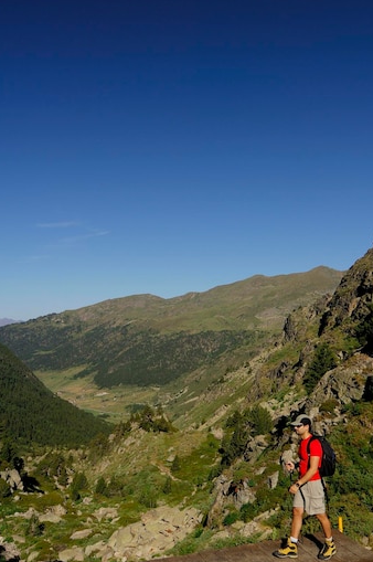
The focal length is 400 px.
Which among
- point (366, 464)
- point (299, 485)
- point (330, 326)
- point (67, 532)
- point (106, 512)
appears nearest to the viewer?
point (299, 485)

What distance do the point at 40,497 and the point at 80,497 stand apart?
1048 cm

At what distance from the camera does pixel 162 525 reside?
34.2 metres

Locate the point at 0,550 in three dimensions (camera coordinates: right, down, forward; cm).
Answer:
(-1748, 2544, 3821)

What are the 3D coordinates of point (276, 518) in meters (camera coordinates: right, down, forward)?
(4.38, 11.54, 19.20)

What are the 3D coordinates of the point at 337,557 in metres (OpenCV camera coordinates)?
(3.66, 6.70, 9.53)

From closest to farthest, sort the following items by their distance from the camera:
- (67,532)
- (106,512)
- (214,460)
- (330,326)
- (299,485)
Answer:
(299,485) < (67,532) < (106,512) < (214,460) < (330,326)

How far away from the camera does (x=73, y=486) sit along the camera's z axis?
2691 inches

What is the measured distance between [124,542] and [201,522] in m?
6.55

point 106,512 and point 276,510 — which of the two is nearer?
point 276,510

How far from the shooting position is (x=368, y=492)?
54.1ft

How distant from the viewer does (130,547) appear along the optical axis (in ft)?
99.6

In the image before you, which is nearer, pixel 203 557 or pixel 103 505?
pixel 203 557

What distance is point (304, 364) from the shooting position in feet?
210

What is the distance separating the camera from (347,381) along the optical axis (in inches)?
1257

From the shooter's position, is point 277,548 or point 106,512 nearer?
point 277,548

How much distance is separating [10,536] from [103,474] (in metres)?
34.2

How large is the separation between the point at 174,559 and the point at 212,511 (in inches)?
822

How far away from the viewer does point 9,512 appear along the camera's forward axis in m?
54.5

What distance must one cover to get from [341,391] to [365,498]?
16160 mm

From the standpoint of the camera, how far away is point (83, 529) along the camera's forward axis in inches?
1617

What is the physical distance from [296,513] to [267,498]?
14.7m

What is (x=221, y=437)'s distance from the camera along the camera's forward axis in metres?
70.8
